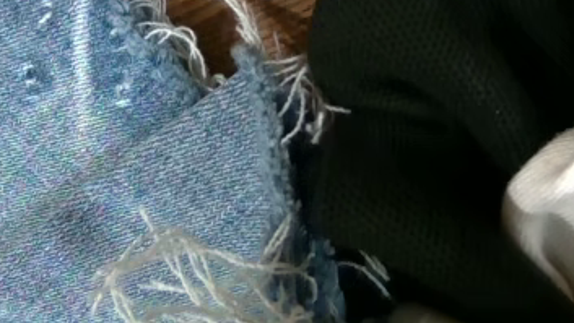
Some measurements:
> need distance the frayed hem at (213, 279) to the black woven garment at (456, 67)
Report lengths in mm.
Straight line: 54 mm.
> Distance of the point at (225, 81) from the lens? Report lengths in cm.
I'd estimate 9.2 cm.
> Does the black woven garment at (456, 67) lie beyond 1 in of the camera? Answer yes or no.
yes
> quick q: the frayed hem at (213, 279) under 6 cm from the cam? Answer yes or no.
no
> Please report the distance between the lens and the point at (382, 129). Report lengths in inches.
3.4 in.
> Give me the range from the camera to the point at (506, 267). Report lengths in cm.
That's 7.6 cm.
